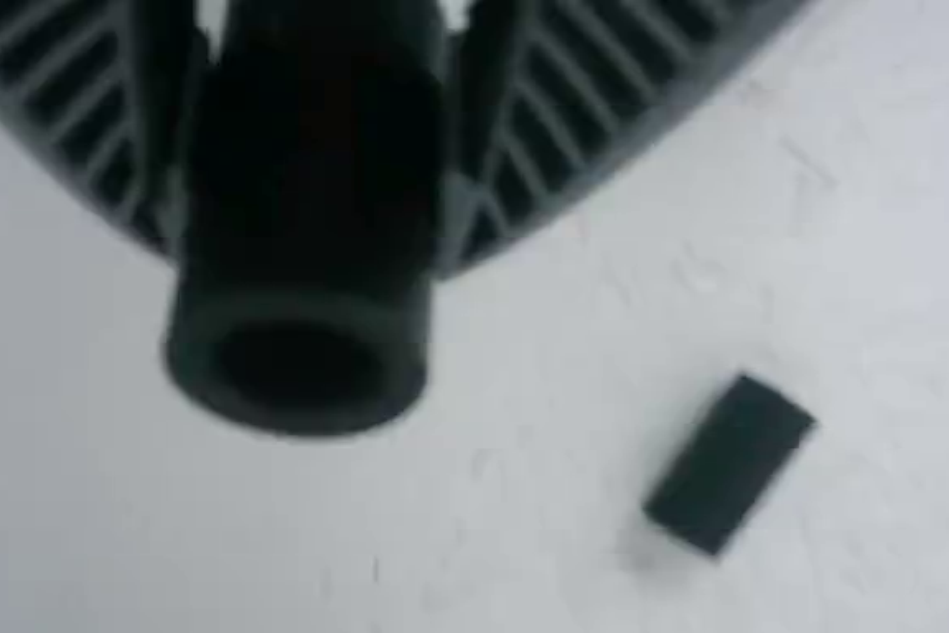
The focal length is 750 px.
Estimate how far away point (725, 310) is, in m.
0.275
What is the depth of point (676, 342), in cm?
27.6
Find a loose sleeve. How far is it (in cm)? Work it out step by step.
Pixel: (730, 460)
Endpoints: (673, 536), (779, 391)
Size in pixels = √((779 - 673)² + (536 - 391)²) = 180 px
Physical size ≈ 6.1 cm
Depth = focal length · physical size / size in pixels = 750 · 6.1 / 180 = 25.4 cm
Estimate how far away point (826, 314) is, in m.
0.268
